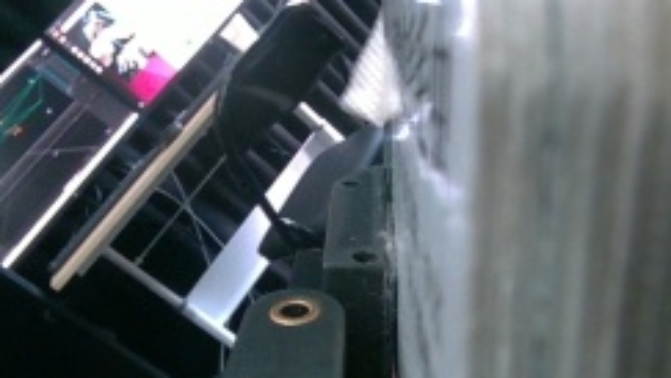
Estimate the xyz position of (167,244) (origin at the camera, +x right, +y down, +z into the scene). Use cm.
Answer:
(-55.3, 18.4, 201.4)

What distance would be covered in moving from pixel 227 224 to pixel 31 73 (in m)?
0.767

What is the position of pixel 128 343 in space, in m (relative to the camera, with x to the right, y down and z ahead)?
(-0.624, 0.470, 1.844)

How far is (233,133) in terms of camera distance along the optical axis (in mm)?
1167

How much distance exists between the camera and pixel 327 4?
2436 mm

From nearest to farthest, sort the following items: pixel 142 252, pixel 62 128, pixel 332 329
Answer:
pixel 332 329 → pixel 62 128 → pixel 142 252

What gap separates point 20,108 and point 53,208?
30.2cm

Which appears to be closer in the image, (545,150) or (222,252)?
(545,150)

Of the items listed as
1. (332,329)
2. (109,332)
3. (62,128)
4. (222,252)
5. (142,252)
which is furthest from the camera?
(222,252)

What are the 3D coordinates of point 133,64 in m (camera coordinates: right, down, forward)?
(-0.627, -0.388, 1.920)

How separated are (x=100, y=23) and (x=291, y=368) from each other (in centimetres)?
203.5

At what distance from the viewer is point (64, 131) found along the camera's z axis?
5.918 ft

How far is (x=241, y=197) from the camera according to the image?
218.1cm

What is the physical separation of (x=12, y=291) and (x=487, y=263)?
68.31 inches

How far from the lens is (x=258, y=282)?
2084 mm

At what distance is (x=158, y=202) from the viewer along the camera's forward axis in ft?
6.678

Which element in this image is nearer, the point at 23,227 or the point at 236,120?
the point at 236,120

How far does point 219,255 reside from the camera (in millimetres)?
1960

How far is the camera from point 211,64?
206.0 centimetres

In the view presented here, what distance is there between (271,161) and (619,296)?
7.240ft

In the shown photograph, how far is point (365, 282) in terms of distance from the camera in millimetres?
93

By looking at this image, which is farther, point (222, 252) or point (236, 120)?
point (222, 252)
